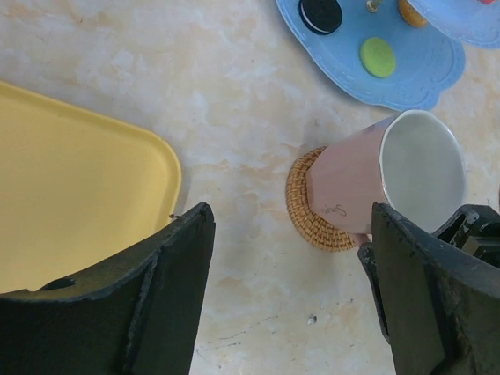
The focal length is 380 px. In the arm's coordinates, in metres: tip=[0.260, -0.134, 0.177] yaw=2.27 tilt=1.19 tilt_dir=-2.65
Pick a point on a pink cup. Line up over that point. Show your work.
Pink cup: pixel (349, 187)
Spot straight below the gripper: (191, 239)
Offset right in the image ≈ 0.084 m
Offset up in the image ≈ 0.034 m
Image right, in the arm's axes = (cos(yaw), sin(yaw)) = (cos(2.27), sin(2.27)) = (-0.644, 0.765)
Image up, in the arm's axes = (-sin(yaw), cos(yaw)) = (-0.765, -0.644)
Move = offset right * image right + offset up * image up = 0.084 * (-0.644, 0.765) + 0.034 * (-0.765, -0.644) = (-0.080, 0.042) m
Target = tip + move = (0.260, -0.134) + (-0.080, 0.042) = (0.180, -0.092) m
Distance to move = sqrt((-0.080)^2 + 0.042^2) = 0.090 m
Already lined up (within 0.02 m)? 0.090 >= 0.02, so no
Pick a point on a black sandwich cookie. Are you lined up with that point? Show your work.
Black sandwich cookie: pixel (320, 11)
Spot straight below the gripper: (191, 239)
Offset right in the image ≈ 0.105 m
Offset up in the image ≈ 0.224 m
Image right, in the arm's axes = (cos(yaw), sin(yaw)) = (cos(2.27), sin(2.27)) = (-0.644, 0.765)
Image up, in the arm's axes = (-sin(yaw), cos(yaw)) = (-0.765, -0.644)
Move = offset right * image right + offset up * image up = 0.105 * (-0.644, 0.765) + 0.224 * (-0.765, -0.644) = (-0.239, -0.064) m
Target = tip + move = (0.260, -0.134) + (-0.239, -0.064) = (0.021, -0.198) m
Distance to move = sqrt((-0.239)^2 + (-0.064)^2) = 0.247 m
Lined up (within 0.02 m)? 0.247 >= 0.02, so no
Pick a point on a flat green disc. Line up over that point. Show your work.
Flat green disc: pixel (378, 57)
Spot straight below the gripper: (191, 239)
Offset right in the image ≈ 0.178 m
Offset up in the image ≈ 0.195 m
Image right, in the arm's axes = (cos(yaw), sin(yaw)) = (cos(2.27), sin(2.27)) = (-0.644, 0.765)
Image up, in the arm's axes = (-sin(yaw), cos(yaw)) = (-0.765, -0.644)
Move = offset right * image right + offset up * image up = 0.178 * (-0.644, 0.765) + 0.195 * (-0.765, -0.644) = (-0.264, 0.011) m
Target = tip + move = (0.260, -0.134) + (-0.264, 0.011) = (-0.004, -0.123) m
Distance to move = sqrt((-0.264)^2 + 0.011^2) = 0.264 m
Already lined up (within 0.02 m)? 0.264 >= 0.02, so no
